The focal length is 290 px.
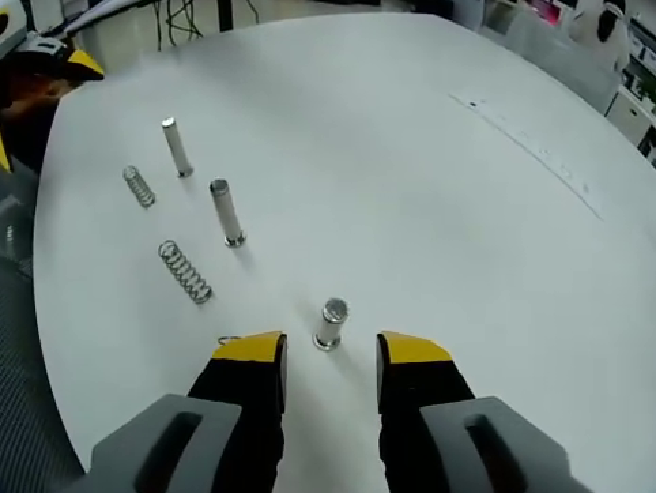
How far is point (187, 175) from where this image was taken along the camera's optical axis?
238mm

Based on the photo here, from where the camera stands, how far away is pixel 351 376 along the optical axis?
6.43 inches

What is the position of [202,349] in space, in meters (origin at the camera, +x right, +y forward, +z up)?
(-0.078, 0.163, -0.067)

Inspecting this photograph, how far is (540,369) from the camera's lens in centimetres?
16.4

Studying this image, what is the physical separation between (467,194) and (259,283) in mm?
207

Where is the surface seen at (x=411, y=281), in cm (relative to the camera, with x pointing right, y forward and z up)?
(6.0, 20.1, -2.6)

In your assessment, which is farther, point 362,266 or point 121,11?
point 121,11

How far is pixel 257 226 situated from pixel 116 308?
0.129 meters

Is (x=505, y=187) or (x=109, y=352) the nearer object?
(x=109, y=352)

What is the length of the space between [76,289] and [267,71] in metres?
0.375

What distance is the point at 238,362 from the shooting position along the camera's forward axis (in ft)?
0.276

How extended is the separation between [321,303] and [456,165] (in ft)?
0.677

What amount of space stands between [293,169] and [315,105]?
0.388 ft

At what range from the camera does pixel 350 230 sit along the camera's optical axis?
0.221 meters

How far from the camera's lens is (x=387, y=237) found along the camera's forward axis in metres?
0.220

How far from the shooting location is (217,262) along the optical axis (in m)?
0.197

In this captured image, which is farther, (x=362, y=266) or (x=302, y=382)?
(x=362, y=266)

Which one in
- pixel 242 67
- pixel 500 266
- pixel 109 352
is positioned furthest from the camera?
pixel 242 67

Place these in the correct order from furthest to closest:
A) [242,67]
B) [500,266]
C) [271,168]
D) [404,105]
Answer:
[242,67] → [404,105] → [271,168] → [500,266]

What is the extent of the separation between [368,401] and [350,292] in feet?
0.243

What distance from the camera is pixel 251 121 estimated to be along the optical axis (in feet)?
0.952

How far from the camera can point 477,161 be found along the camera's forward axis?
28.6cm

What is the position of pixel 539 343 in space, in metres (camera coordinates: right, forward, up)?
(0.167, 0.175, -0.083)
